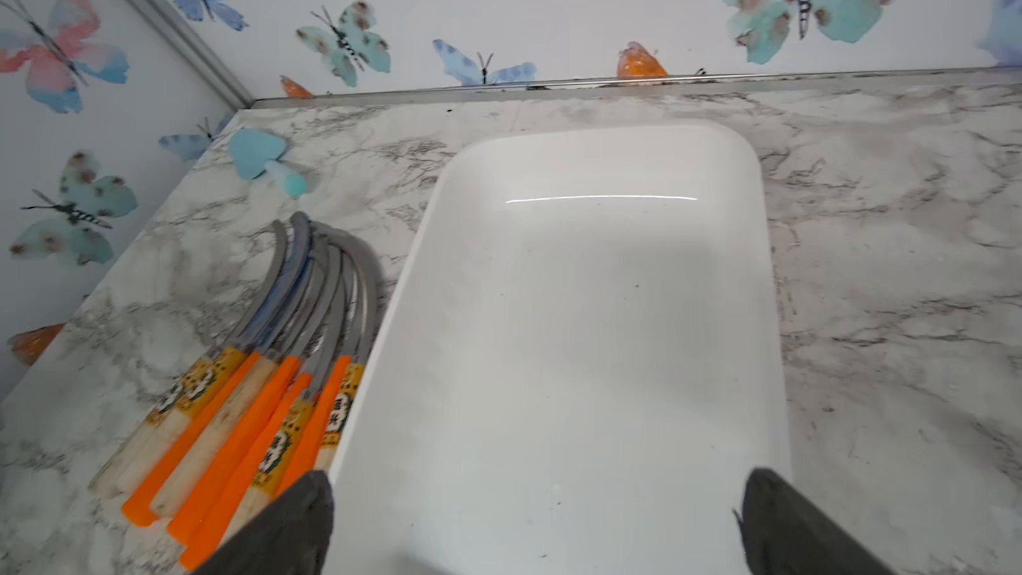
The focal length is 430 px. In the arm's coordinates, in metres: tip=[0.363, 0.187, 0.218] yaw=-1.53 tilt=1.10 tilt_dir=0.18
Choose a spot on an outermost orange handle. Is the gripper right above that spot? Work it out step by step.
Outermost orange handle: pixel (191, 516)
Spot straight below the gripper: (615, 550)
Error right in the image ≈ -0.323 m
Error up in the image ≈ 0.021 m
Image right, in the arm's axes = (cos(yaw), sin(yaw)) = (cos(-1.53), sin(-1.53)) = (0.041, -0.999)
Image up, in the arm's axes = (-sin(yaw), cos(yaw)) = (0.999, 0.041)
Move = error right · image right + error up · image up = -0.323 · (0.041, -0.999) + 0.021 · (0.999, 0.041) = (0.008, 0.324) m
New position = tip + move = (0.363, 0.187) + (0.008, 0.324) = (0.371, 0.511) m
Length of the move = √(0.008² + 0.324²) = 0.324 m
Lined up (within 0.02 m)? 0.324 ≥ 0.02, so no
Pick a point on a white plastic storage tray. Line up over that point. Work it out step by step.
White plastic storage tray: pixel (567, 418)
Spot straight below the gripper: (615, 550)
Error right in the image ≈ -0.025 m
Error up in the image ≈ 0.074 m
Image right, in the arm's axes = (cos(yaw), sin(yaw)) = (cos(-1.53), sin(-1.53)) = (0.041, -0.999)
Image up, in the arm's axes = (-sin(yaw), cos(yaw)) = (0.999, 0.041)
Move = error right · image right + error up · image up = -0.025 · (0.041, -0.999) + 0.074 · (0.999, 0.041) = (0.073, 0.028) m
New position = tip + move = (0.363, 0.187) + (0.073, 0.028) = (0.436, 0.215) m
Length of the move = √(0.073² + 0.028²) = 0.078 m
Already lined up (within 0.02 m)? 0.078 ≥ 0.02, so no
